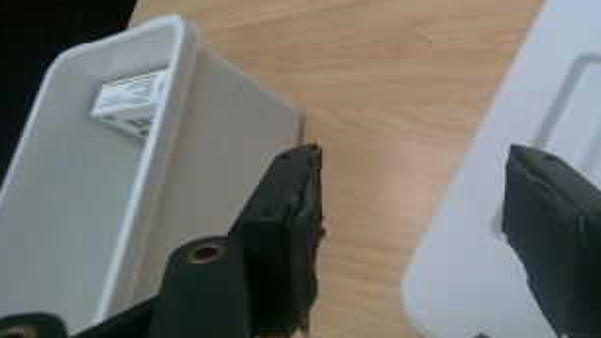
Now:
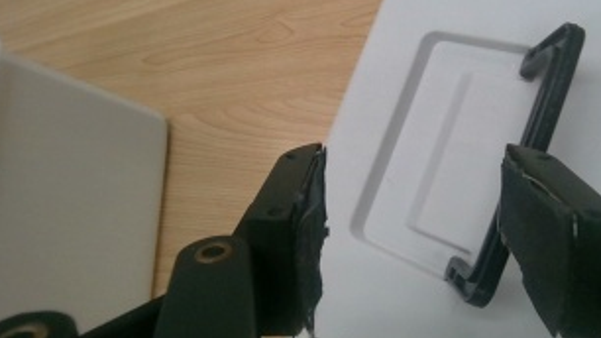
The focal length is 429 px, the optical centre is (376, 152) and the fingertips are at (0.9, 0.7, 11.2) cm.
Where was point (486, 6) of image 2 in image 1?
out of view
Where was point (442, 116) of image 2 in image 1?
[593, 134]
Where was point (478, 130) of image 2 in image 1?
out of view
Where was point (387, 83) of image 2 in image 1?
[536, 98]
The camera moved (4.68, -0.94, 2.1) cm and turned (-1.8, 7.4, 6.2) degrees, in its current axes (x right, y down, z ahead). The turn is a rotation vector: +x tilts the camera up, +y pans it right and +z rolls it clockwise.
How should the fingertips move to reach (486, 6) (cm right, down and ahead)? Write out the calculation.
In image 1: out of view, so can't triangulate
Estimated depth: about 20.4 cm
Right of the camera = (x - centre x) * depth / focal length = (486 - 376) * 20.4 / 429 = 5.2 cm
Down from the camera = (y - centre y) * depth / focal length = (6 - 152) * 20.4 / 429 = -6.9 cm
Offset = (right, down, depth) - fingertips = (5.2, -6.9, 20.4) - (0.9, 0.7, 11.2) = (4.3, -7.6, 9.2) cm
Between the fingers? no
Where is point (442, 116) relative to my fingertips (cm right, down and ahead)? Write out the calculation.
In image 1: (593, 134)
Lens distortion: small
Without the rotation = (593, 134) rotated by (1.8, -7.4, -6.2) degrees = (524, 103)
Disparity in x = 524 - 442 = 82 px
Pixels from centre = 524 - 376 = 148 px
Depth = (focal length * move right - pixels from centre * move ahead) / disparity = (429 * 4.68 - 148 * 2.1) / 82 = (2007.72 - 310.8) / 82 = 1696.92 / 82 = 20.7 cm
Right of the camera = (x - centre x) * depth / focal length = (442 - 376) * 20.7 / 429 = 3.2 cm
Down from the camera = (y - centre y) * depth / focal length = (116 - 152) * 20.7 / 429 = -1.7 cm
Offset = (right, down, depth) - fingertips = (3.2, -1.7, 20.7) - (0.9, 0.7, 11.2) = (2.3, -2.4, 9.5) cm
Between the fingers? no
